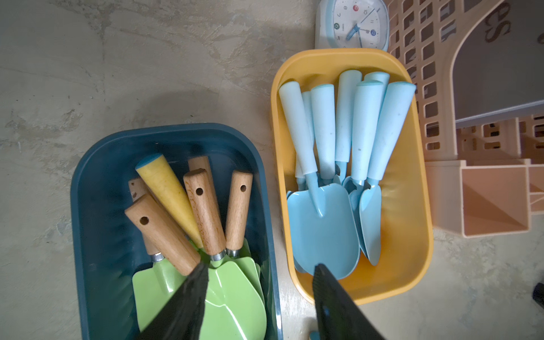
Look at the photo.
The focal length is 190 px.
Please report the offset of the handle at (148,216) from the fingertips as a signed x, y, z triple in cm along the camera axes x forward, y left, z up.
Answer: (6.2, 9.5, 1.1)
